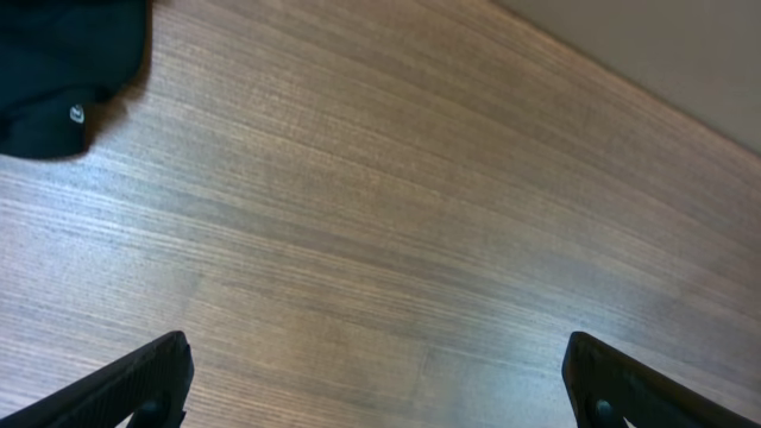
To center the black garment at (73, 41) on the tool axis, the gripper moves 7.0 in to the left and 2.6 in up.
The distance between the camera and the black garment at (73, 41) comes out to 8.7 in.
